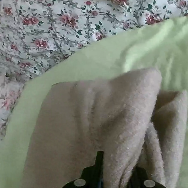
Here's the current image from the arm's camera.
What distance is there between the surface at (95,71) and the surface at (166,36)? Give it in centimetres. 16.5 centimetres
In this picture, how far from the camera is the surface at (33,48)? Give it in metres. 0.475 metres
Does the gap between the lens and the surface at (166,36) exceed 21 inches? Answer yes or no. no
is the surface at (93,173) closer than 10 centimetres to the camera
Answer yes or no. yes
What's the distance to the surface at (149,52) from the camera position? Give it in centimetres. 24.5 centimetres
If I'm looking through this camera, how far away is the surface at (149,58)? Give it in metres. 0.237 metres
